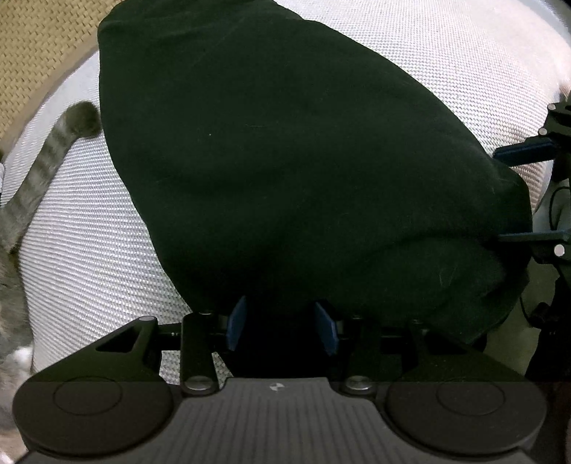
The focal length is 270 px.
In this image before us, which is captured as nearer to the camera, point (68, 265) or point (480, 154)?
point (480, 154)

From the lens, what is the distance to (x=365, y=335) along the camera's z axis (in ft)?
0.28

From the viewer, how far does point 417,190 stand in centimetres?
13.5

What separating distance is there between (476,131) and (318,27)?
141 millimetres

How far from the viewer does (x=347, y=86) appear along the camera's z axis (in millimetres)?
152

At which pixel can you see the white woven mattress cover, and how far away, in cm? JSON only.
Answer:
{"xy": [449, 52], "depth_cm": 18.3}

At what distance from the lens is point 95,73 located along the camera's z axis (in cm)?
26.9

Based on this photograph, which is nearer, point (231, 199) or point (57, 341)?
point (231, 199)

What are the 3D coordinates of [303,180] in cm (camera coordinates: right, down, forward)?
(0.9, -2.7, 14.3)

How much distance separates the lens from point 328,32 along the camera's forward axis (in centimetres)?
16.3

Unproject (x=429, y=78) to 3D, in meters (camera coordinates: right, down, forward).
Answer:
(0.119, -0.127, 0.178)

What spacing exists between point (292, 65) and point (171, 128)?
8.7 centimetres

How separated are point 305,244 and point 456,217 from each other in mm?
87

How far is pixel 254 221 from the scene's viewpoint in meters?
0.14

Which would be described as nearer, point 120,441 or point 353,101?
point 120,441

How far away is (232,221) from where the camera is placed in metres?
0.14

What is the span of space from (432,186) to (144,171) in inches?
6.66

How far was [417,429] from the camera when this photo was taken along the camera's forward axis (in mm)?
40
